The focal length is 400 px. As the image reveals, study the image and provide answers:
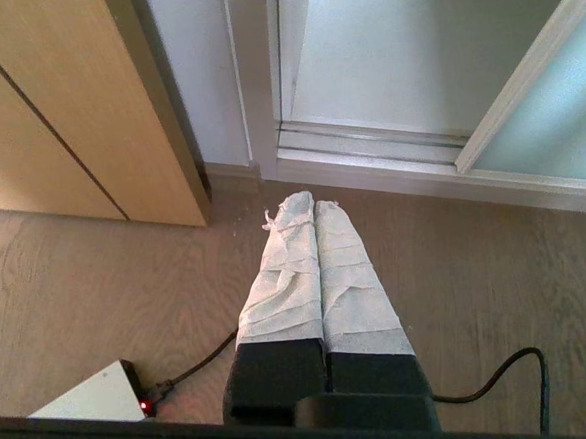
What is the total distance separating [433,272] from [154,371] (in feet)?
1.657

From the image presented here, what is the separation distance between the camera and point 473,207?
0.776 meters

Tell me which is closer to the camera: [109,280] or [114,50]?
[114,50]

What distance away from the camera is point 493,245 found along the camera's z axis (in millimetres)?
742

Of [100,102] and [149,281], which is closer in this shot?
[100,102]

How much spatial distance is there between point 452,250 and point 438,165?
0.156 meters

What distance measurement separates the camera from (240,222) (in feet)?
2.510

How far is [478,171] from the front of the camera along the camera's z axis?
0.738 m

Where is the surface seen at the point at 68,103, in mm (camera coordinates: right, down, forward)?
(-268, -138, 458)

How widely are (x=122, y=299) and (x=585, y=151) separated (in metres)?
0.821

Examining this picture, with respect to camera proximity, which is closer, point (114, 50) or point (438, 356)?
point (114, 50)

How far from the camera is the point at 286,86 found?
2.222 ft

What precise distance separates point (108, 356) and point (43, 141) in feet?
1.170

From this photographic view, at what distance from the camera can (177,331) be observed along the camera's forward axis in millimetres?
664

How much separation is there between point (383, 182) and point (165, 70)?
1.424 feet

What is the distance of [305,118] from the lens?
71.8 cm

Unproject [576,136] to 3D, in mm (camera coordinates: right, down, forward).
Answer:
(443, -130, 642)

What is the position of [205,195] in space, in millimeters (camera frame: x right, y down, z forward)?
(-165, -45, 737)

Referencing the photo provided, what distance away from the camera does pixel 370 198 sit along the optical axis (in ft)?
2.555

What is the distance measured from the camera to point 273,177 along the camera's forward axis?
0.796m

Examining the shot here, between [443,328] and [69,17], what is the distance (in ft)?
2.188
